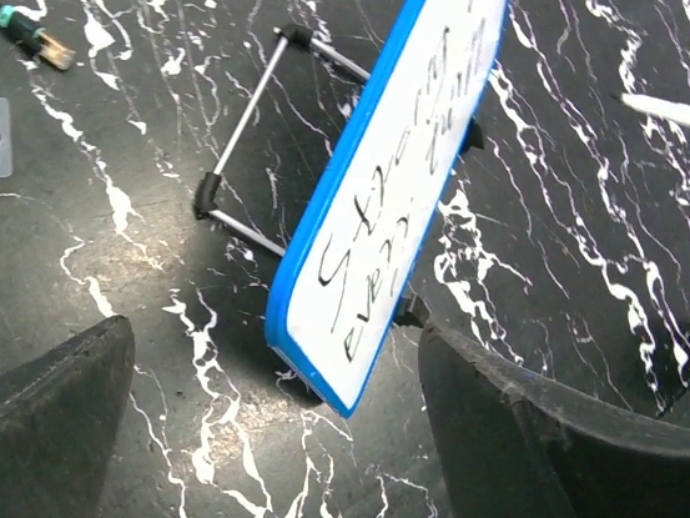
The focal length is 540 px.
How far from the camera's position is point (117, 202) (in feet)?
1.017

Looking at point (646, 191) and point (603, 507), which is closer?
point (603, 507)

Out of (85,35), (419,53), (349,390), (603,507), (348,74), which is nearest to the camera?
(603,507)

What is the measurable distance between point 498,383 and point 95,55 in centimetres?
31.9

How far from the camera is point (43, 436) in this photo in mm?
89

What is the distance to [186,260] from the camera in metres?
0.323

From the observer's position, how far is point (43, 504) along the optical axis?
0.292 feet

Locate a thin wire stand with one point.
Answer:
(251,104)

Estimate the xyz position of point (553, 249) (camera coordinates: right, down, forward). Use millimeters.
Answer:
(168, -8, 461)

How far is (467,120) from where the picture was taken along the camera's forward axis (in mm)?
392

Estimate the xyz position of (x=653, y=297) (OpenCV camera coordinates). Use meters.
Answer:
(0.269, 0.034, 0.506)

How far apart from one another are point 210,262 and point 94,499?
0.736 ft

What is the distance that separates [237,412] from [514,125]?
0.320m

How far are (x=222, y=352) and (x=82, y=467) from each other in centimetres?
21.9

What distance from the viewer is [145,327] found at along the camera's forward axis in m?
0.307

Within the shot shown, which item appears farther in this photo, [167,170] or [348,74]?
[348,74]

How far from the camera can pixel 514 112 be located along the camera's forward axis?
18.30 inches

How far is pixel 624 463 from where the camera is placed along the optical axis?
0.064 meters
